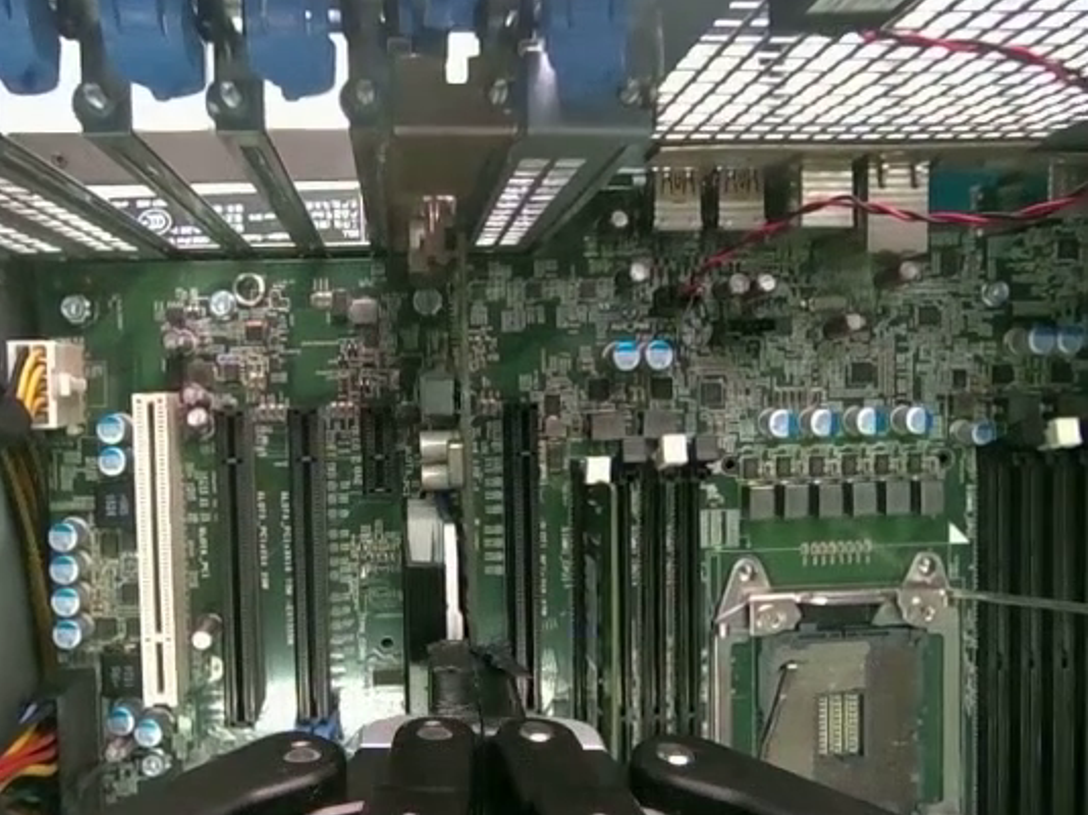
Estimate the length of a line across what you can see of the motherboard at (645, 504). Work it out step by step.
Real span ≈ 27.3 cm
Endpoints: (52, 480), (976, 518)
Span in the image = √((976 − 52)² + (518 − 480)²) = 925 px
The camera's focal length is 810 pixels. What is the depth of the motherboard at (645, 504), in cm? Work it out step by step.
Depth = focal length × real span ÷ span in the image = 810 × 27.3 ÷ 925 = 23.9 cm
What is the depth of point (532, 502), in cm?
23.3
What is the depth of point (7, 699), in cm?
21.4
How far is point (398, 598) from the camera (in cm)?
23.4
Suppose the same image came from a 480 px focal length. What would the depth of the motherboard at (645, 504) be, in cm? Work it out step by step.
Depth = focal length × real span ÷ span in the image = 480 × 27.3 ÷ 925 = 14.2 cm
